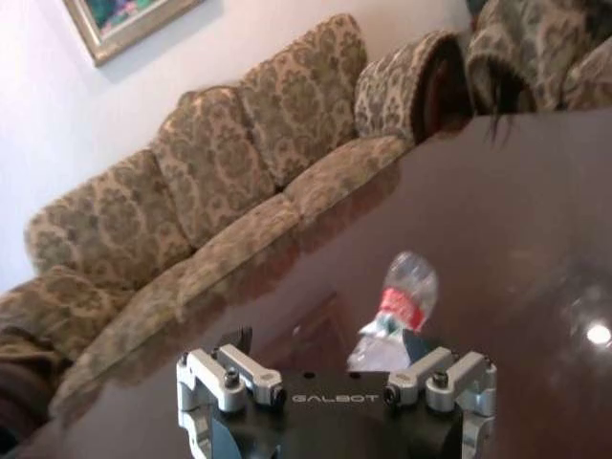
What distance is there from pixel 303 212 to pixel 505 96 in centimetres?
83.8

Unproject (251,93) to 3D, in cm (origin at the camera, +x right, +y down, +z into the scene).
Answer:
(-31.3, -58.4, 169.3)

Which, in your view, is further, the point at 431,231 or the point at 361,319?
the point at 431,231

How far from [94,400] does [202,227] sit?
972 millimetres

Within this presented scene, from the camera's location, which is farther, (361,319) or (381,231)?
(381,231)

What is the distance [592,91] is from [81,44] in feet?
7.504

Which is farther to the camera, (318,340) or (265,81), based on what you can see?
(265,81)

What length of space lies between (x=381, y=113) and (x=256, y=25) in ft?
3.187

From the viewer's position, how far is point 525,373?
10.36 inches

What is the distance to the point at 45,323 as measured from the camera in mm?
1239

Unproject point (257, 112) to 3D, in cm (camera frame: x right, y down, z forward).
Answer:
(-27.6, -50.5, 169.2)

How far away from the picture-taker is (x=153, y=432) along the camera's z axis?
0.505 meters

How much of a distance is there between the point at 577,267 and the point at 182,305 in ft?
3.799

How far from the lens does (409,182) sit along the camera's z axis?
2.436 ft

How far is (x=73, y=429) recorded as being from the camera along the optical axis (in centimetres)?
68.7

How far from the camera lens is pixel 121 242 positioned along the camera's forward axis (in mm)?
1619

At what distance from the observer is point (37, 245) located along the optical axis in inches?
61.79

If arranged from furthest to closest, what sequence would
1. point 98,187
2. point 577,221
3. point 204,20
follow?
point 204,20, point 98,187, point 577,221

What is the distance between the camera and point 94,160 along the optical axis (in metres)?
1.833

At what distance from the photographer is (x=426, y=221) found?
0.554m

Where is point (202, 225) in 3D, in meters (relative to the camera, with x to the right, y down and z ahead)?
(-0.569, -0.043, 1.665)

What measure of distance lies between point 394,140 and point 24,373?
5.147ft

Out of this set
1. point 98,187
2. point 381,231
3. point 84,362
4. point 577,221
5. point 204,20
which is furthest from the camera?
point 204,20
